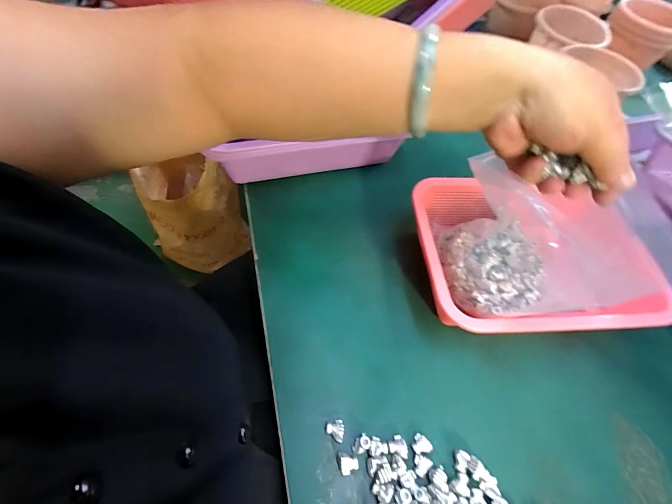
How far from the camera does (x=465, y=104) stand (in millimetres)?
204

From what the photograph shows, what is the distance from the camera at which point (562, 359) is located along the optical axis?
0.355 meters

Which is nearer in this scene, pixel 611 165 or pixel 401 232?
pixel 611 165

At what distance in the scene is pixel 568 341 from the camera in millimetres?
362

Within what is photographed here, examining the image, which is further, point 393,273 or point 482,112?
point 393,273

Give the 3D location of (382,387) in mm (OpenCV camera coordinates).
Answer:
(48, 141, 323)

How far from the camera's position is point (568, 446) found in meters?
0.315

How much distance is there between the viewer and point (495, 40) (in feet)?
0.612

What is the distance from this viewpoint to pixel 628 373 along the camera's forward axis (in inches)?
13.68

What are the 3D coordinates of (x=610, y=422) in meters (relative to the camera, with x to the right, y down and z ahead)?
(0.289, 0.180, 0.328)

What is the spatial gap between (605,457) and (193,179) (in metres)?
1.026

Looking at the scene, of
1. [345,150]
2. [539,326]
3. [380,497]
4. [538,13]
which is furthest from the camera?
[538,13]

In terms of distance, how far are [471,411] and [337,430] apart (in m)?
0.142

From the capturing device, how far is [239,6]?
189 mm

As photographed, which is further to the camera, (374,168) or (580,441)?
(374,168)

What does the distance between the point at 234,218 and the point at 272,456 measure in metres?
0.837

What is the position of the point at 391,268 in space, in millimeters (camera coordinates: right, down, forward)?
(73, 22, 409)

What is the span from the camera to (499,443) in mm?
311

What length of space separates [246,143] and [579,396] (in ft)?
1.518

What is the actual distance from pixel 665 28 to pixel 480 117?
83.9cm

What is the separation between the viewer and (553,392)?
340mm

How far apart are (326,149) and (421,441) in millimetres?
333

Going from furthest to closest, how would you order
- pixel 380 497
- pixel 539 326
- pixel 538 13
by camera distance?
pixel 538 13 → pixel 539 326 → pixel 380 497
